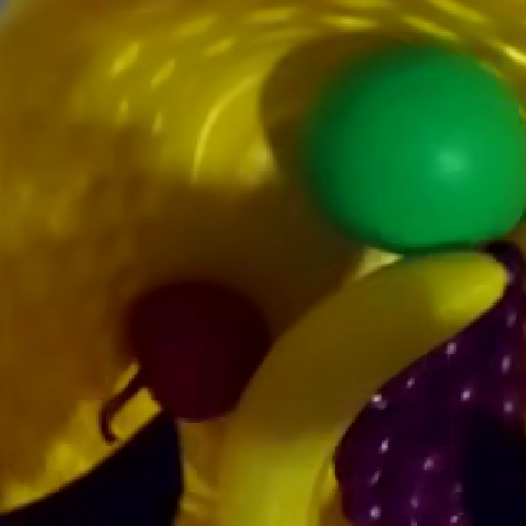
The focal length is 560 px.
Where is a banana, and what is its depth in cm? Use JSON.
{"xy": [384, 321], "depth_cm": 14.2}
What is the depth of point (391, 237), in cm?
15.4
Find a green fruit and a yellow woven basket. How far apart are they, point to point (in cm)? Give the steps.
Green fruit: pixel (414, 134), depth ~ 14.1 cm
Yellow woven basket: pixel (125, 194), depth ~ 16.9 cm
Gap across the image ~ 8.7 cm
Depth gap = 16.9 - 14.1 = 2.8 cm
Distance = sqrt(gap across the image**2 + depth gap**2) = sqrt(8.7**2 + 2.8**2) = 9.1 cm
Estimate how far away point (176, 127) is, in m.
0.17
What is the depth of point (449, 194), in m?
0.14
